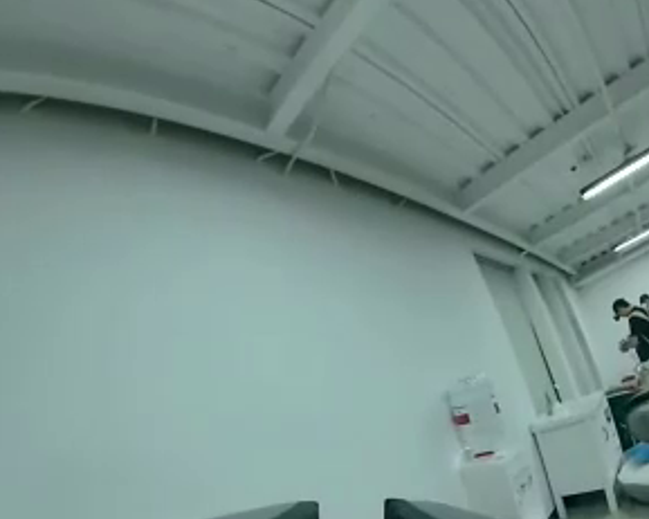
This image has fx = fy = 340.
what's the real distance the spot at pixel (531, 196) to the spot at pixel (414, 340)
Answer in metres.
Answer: 2.35 m.
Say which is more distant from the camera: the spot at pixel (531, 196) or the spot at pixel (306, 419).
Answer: The spot at pixel (531, 196).
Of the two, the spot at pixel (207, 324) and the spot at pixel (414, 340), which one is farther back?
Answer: The spot at pixel (414, 340).
